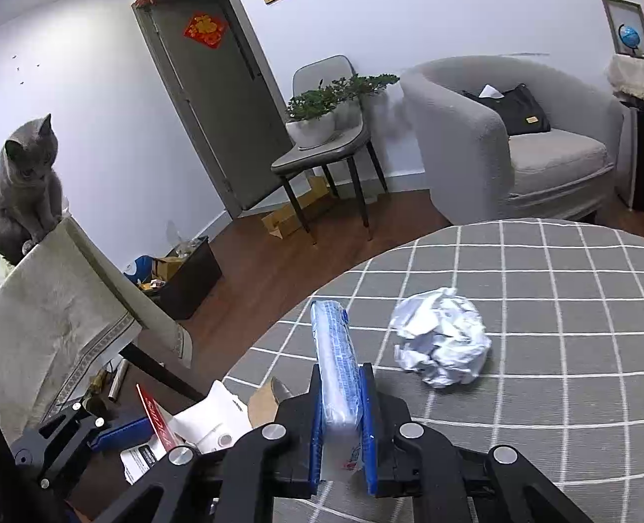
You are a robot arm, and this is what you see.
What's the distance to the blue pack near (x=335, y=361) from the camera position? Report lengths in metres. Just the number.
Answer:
0.11
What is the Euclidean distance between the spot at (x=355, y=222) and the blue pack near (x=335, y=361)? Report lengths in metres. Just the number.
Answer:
1.46
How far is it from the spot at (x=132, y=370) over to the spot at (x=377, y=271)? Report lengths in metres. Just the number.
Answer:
1.50
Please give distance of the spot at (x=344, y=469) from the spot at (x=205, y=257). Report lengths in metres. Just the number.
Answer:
1.58
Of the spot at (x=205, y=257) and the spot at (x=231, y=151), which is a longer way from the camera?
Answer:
spot at (x=231, y=151)
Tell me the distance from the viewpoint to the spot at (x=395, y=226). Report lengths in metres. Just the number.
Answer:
1.37
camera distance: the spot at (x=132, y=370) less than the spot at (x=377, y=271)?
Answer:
no
